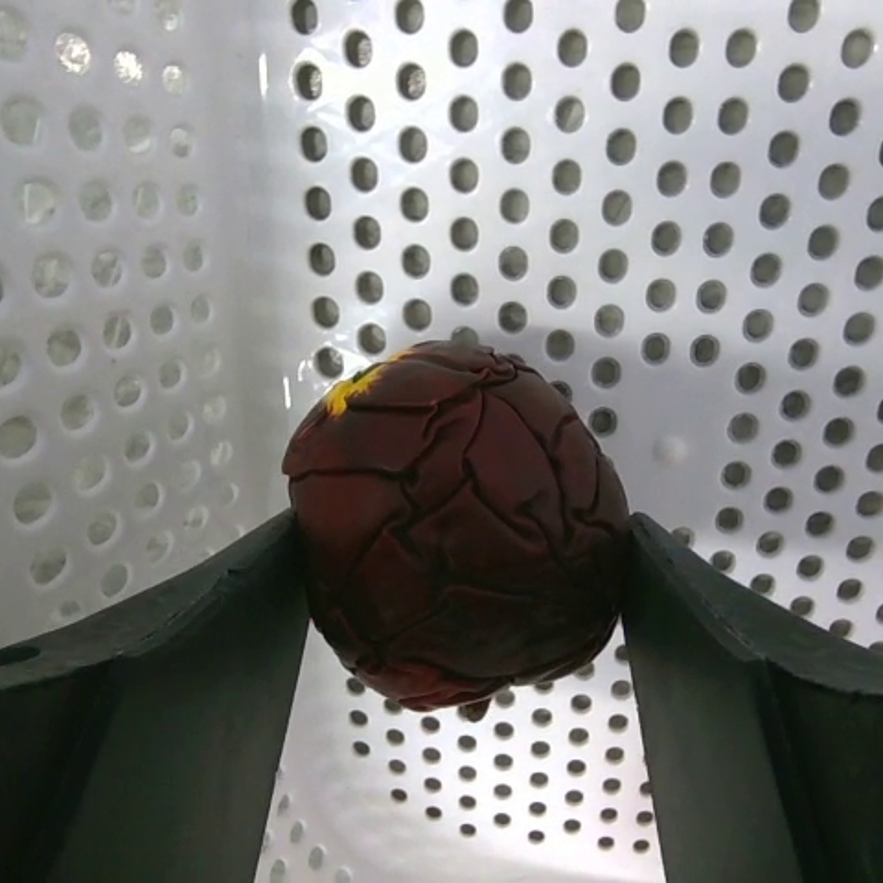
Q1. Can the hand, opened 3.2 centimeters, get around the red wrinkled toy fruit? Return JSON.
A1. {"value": false}

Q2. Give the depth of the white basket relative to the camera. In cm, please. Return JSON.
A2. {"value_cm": 14.8}

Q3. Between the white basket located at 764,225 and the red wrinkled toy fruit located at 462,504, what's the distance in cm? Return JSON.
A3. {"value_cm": 8.7}

